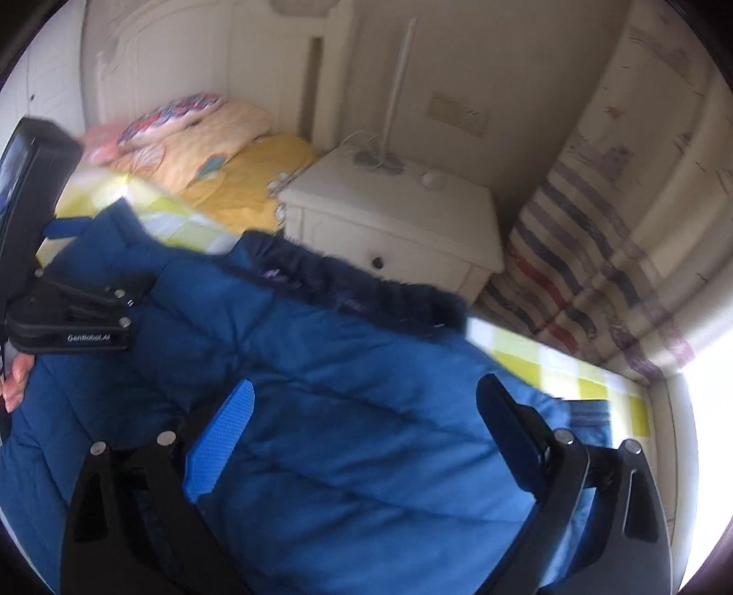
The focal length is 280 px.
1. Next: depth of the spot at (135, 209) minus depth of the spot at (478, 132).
-42.5 cm
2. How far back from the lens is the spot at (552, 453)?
6.1 cm
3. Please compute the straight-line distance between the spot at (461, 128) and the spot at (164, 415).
90.9 cm
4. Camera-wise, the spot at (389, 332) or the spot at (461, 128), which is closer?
the spot at (389, 332)
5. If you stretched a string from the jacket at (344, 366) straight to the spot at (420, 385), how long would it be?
3.8 cm
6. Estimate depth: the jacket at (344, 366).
13.5 cm
